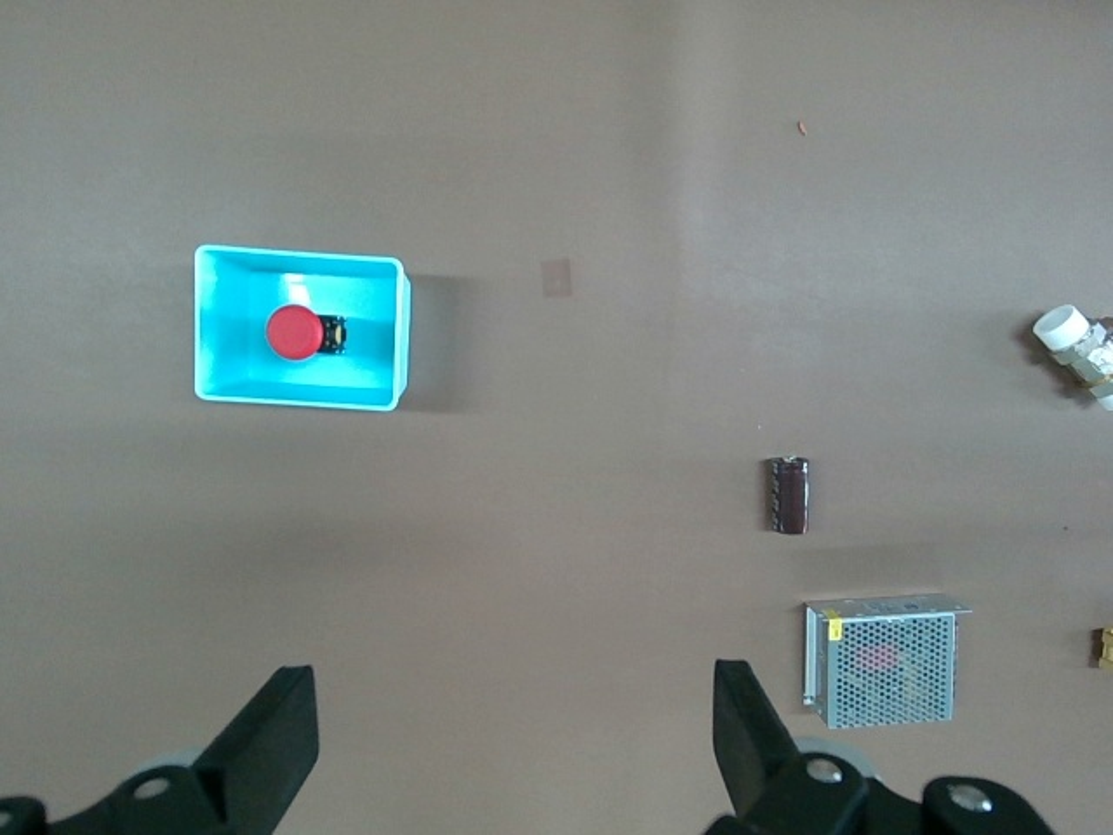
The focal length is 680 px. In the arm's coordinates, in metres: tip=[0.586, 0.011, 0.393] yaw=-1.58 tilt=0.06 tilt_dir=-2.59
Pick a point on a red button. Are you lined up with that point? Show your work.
Red button: pixel (293, 333)
Going straight down, the gripper lands at: (535, 435)
Error right in the image ≈ -0.167 m
Error up in the image ≈ 0.087 m
Image right, in the arm's axes = (cos(yaw), sin(yaw)) = (cos(-1.58), sin(-1.58)) = (-0.009, -1.000)
Image up, in the arm's axes = (-sin(yaw), cos(yaw)) = (1.000, -0.009)
Move = error right × image right + error up × image up = -0.167 × (-0.009, -1.000) + 0.087 × (1.000, -0.009) = (0.089, 0.166) m
Goal = tip + move = (0.586, 0.011) + (0.089, 0.166) = (0.675, 0.177) m
Length of the move = √(0.089² + 0.166²) = 0.188 m
Lined up (within 0.02 m)? 0.188 ≥ 0.02, so no
